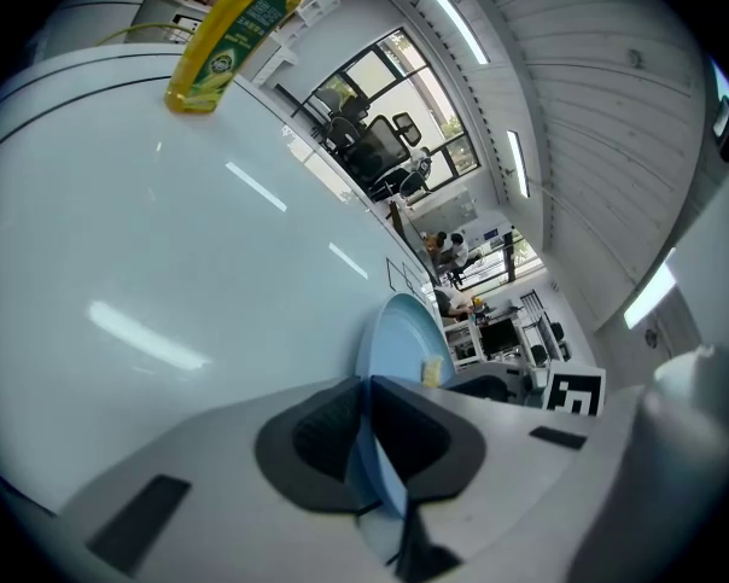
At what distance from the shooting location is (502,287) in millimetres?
5193

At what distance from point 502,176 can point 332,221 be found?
549.3cm

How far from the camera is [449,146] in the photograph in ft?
11.00

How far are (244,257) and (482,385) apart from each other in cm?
29.6

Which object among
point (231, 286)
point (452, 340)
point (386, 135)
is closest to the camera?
point (231, 286)

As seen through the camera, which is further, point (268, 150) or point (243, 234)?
point (268, 150)

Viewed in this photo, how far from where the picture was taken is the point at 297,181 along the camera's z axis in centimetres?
19.0

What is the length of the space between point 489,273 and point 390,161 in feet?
17.29

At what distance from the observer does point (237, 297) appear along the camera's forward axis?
9.5cm

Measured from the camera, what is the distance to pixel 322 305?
15.3 centimetres

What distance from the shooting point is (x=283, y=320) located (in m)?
0.12

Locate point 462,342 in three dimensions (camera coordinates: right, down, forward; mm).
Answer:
(1640, 849, 2777)

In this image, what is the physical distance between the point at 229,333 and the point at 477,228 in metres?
5.88

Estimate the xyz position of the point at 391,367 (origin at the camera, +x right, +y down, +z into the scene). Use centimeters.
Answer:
(2.8, 7.8, 17.7)

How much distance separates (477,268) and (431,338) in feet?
20.05

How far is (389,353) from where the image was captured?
184mm

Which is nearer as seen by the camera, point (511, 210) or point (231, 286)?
point (231, 286)

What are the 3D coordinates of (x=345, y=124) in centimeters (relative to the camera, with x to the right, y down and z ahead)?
(-20.2, -183.4, 157.7)

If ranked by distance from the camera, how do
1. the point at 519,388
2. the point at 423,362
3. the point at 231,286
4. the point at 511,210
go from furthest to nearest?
1. the point at 511,210
2. the point at 423,362
3. the point at 519,388
4. the point at 231,286

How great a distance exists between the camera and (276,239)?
13.7 cm

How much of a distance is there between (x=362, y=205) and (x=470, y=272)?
605.3 cm

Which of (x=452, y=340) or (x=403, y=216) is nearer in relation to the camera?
(x=403, y=216)

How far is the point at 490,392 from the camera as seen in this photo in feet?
0.67
